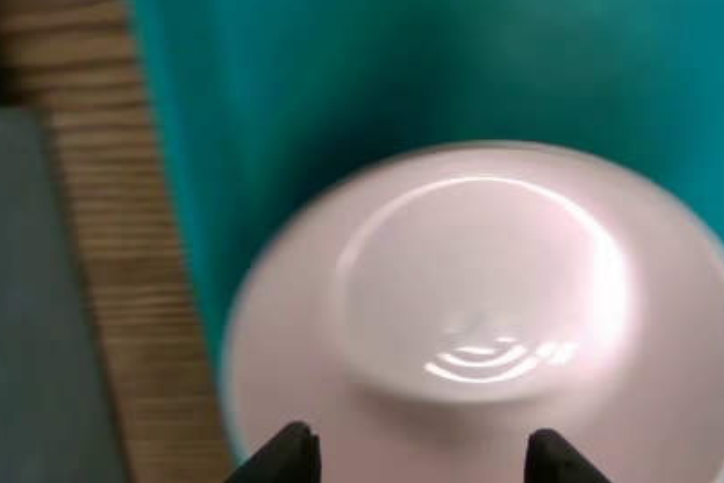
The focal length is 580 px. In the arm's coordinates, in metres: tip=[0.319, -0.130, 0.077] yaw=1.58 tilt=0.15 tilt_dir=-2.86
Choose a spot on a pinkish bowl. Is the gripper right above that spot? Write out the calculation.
Pinkish bowl: at (485, 337)
Where the gripper would land: (432, 286)
Error right in the picture ≈ 0.016 m
Error up in the picture ≈ -0.016 m
Picture right, in the arm's axes = (cos(yaw), sin(yaw)) = (cos(1.58), sin(1.58)) = (-0.009, 1.000)
Picture up, in the arm's axes = (-sin(yaw), cos(yaw)) = (-1.000, -0.009)
Move = error right × picture right + error up × picture up = 0.016 × (-0.009, 1.000) + (-0.016) × (-1.000, -0.009) = (0.016, 0.016) m
New position = tip + move = (0.319, -0.130) + (0.016, 0.016) = (0.335, -0.114) m
Length of the move = √(0.016² + 0.016²) = 0.023 m
Lined up (within 0.02 m)? 0.023 ≥ 0.02, so no
